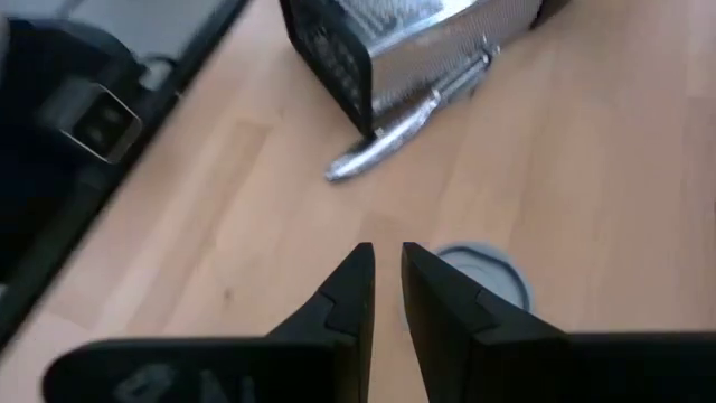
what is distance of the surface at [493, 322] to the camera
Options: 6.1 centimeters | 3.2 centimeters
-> 6.1 centimeters
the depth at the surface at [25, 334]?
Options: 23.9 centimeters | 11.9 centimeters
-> 23.9 centimeters
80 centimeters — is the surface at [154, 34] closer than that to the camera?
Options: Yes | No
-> Yes
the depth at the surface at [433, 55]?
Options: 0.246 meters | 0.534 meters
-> 0.246 meters
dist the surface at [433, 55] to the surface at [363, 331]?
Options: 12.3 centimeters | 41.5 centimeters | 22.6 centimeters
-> 22.6 centimeters
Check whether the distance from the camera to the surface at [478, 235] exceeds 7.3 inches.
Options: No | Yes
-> Yes
